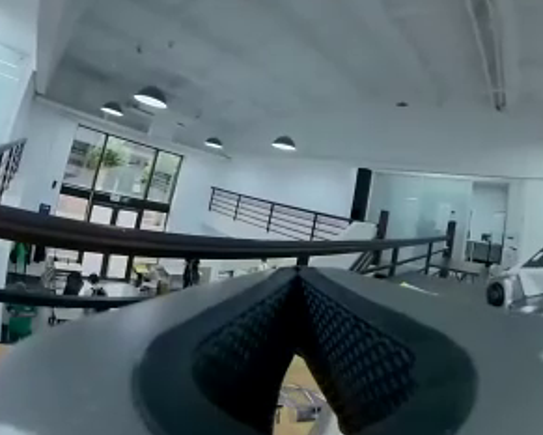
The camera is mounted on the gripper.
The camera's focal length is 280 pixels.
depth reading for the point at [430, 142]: 479 centimetres
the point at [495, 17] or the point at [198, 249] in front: The point at [198, 249]
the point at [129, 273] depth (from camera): 717 centimetres
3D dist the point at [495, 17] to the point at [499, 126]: 291 centimetres
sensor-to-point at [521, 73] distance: 277 centimetres
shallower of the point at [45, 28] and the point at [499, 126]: The point at [45, 28]
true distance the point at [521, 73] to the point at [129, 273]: 910 centimetres
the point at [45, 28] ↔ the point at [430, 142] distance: 597 centimetres
